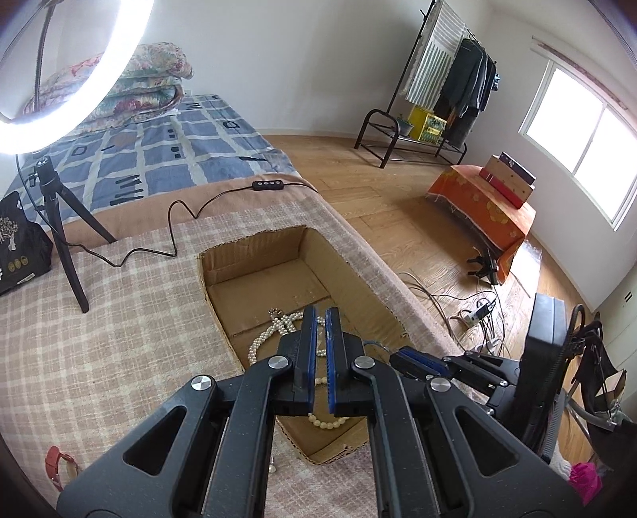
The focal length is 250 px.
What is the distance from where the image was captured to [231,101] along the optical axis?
49.90 inches

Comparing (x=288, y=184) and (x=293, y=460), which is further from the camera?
(x=288, y=184)

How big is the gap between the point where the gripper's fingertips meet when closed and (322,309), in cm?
20.2

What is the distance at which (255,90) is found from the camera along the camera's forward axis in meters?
1.294

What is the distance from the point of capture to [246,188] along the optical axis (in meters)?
0.481

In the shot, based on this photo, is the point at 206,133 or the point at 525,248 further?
the point at 525,248

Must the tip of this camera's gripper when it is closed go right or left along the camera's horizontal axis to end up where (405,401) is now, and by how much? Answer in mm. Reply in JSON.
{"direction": "right", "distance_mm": 26}

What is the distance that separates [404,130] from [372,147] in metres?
0.347

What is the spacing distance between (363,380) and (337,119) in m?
2.088

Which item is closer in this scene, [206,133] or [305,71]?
[206,133]

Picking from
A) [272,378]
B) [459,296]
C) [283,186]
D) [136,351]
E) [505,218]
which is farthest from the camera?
[505,218]

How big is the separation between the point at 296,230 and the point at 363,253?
0.447 feet

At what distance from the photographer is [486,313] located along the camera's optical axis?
0.810 m

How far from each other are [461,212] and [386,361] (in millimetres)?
1439

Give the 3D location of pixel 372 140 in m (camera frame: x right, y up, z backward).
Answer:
(0.494, 1.037, -2.101)

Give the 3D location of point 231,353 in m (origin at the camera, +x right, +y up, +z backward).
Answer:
(-0.102, -0.118, -0.254)

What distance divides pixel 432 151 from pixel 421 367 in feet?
10.063

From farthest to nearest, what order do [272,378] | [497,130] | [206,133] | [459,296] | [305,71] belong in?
[497,130], [305,71], [459,296], [206,133], [272,378]

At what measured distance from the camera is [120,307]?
0.237 metres

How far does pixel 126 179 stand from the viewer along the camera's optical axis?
16.94 inches

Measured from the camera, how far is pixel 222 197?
1.459ft

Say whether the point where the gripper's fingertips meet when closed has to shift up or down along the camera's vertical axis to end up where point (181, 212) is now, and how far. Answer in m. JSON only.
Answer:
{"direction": "up", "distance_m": 0.105}

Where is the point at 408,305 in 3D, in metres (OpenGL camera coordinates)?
(0.140, -0.086, -0.363)

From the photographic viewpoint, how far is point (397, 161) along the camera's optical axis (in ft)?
6.428

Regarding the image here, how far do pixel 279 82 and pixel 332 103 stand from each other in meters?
0.501

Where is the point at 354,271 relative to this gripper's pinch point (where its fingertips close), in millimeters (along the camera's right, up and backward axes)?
(45, 10, -181)

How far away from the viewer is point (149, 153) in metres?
0.535
